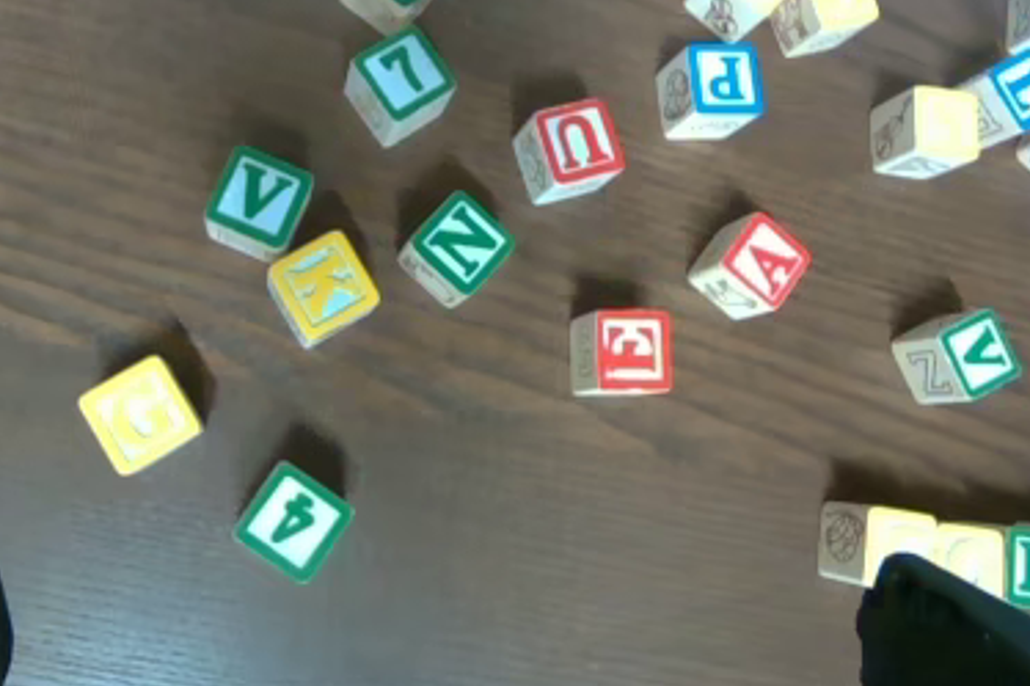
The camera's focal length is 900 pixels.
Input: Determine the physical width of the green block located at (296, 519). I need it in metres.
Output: approximately 0.03 m
